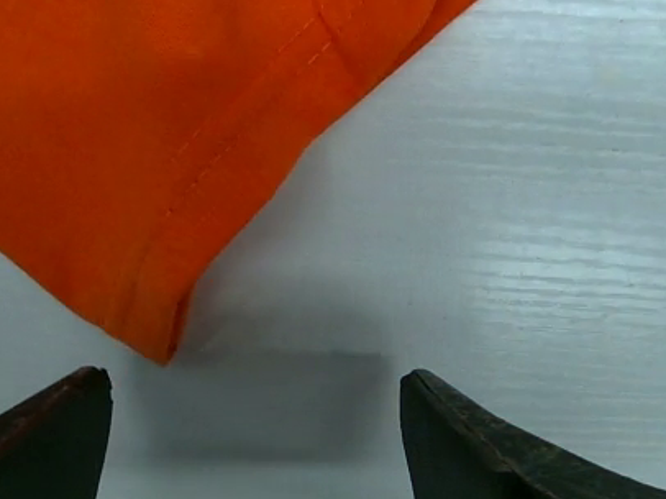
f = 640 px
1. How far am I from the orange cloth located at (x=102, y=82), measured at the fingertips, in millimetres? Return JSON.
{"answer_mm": 74}
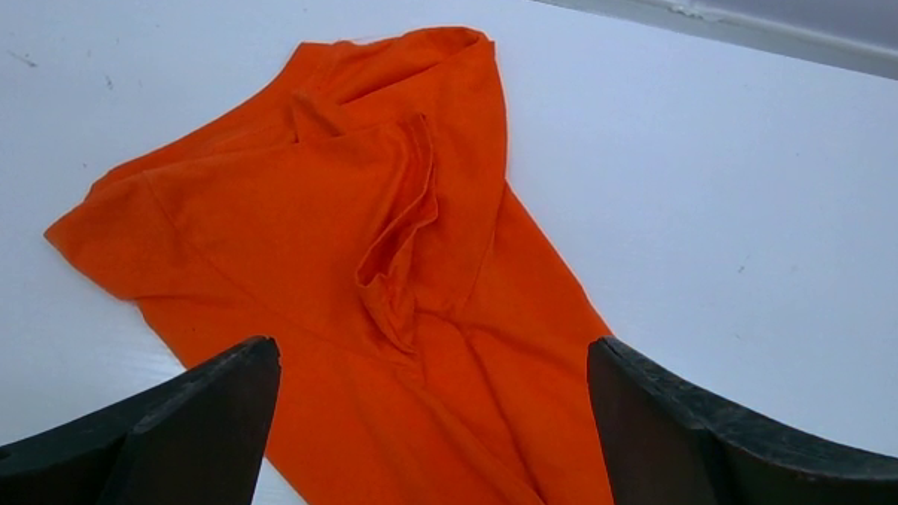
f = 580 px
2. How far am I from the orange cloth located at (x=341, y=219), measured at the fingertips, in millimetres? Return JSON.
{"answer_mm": 246}
